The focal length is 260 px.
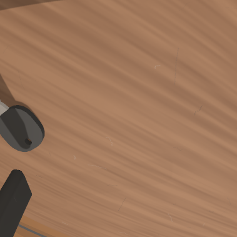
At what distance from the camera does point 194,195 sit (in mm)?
141

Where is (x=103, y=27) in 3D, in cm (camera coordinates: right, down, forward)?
(-0.6, -3.5, 9.9)

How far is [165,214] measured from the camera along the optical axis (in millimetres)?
151

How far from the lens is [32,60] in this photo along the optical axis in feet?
0.36

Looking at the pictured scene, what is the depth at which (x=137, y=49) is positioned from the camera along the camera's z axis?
0.336ft

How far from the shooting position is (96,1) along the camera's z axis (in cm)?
9.4

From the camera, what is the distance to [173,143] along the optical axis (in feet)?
0.41

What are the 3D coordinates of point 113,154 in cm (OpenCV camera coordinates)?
(-0.2, 1.8, 13.1)

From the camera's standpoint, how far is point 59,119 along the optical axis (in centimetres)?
12.4

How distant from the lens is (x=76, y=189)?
0.483 ft

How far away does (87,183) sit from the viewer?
14.3 centimetres

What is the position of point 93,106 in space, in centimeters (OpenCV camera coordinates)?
(-1.1, -0.5, 11.8)
